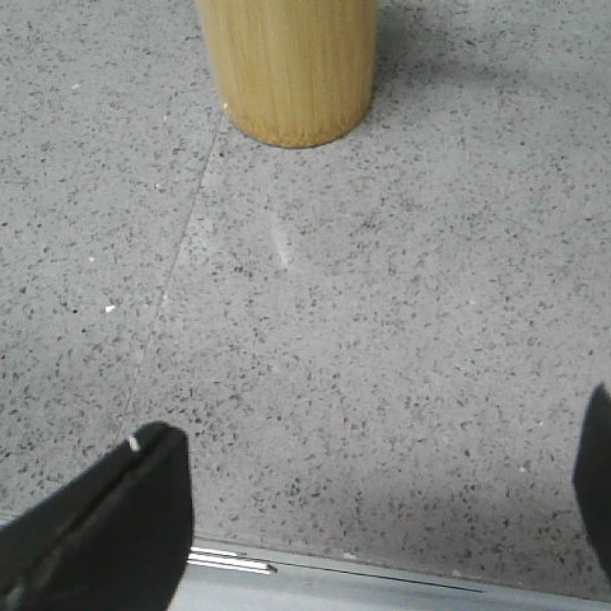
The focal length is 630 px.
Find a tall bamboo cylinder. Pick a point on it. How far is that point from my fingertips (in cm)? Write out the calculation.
Where the fingertips would meet: pixel (383, 462), depth ≈ 11.7 cm
Tall bamboo cylinder: pixel (293, 60), depth ≈ 26.5 cm
Forward = object depth − fingertip depth = 26.5 − 11.7 = 14.8 cm
Right of the fingertips ≈ -3.4 cm
Down from the fingertips ≈ -12.9 cm
Distance = √(forward² + right² + down²) = √(14.8² + (-3.4)² + (-12.9)²) = 19.9 cm
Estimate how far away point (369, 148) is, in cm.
31.6
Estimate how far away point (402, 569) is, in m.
0.228
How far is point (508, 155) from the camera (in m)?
0.316
